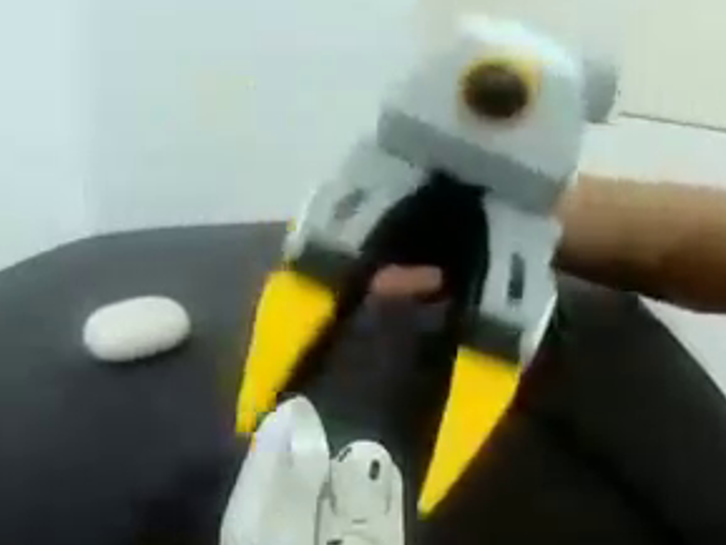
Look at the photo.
The distance between the lens and the open white charging case located at [317, 528] is 102 mm.
In camera coordinates, pixel [629, 460] has a depth of 171 mm.
The distance separating pixel [131, 541] and the open white charging case located at [317, 528] is roughly 81 mm.
When pixel [684, 450] and pixel [601, 272] are compared by camera distance, the farther is pixel [601, 272].
The direct distance between pixel [149, 189] and pixel [601, 272] works out to 634 mm.
The distance between the lens and pixel [131, 541] is 141 mm.
